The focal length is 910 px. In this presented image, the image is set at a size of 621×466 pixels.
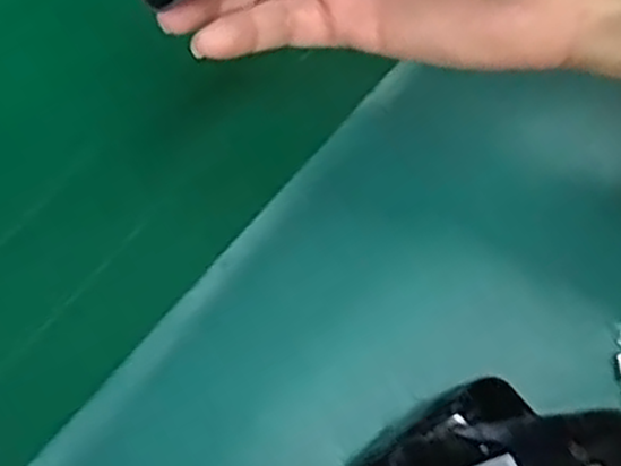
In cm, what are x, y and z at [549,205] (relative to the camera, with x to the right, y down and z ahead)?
(9.0, -1.1, 35.7)

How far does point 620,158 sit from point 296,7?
0.15m

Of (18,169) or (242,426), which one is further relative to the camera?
(18,169)

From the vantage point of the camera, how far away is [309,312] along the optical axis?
0.33 meters

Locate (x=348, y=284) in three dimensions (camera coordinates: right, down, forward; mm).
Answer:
(13, 19, 331)

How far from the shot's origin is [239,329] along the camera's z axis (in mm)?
319

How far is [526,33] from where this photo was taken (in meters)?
0.27

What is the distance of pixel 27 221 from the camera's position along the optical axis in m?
0.39

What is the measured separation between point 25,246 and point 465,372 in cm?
19.0

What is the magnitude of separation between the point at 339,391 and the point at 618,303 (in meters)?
0.11

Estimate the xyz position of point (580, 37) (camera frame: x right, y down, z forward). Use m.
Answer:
(0.077, -0.056, 0.270)

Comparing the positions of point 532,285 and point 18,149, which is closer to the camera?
point 532,285

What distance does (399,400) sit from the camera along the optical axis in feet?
1.05

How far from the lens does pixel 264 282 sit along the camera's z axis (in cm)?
32.6

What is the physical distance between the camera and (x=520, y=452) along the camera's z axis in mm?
272

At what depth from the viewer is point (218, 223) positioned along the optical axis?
425mm

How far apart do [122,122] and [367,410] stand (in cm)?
18.6

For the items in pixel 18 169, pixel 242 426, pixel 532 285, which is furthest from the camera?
pixel 18 169

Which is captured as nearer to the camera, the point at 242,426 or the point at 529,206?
the point at 242,426

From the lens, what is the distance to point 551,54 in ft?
0.90

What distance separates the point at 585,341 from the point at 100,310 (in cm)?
19.6

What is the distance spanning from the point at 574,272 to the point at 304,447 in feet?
0.40

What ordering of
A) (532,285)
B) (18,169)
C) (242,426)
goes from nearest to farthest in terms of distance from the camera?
1. (242,426)
2. (532,285)
3. (18,169)
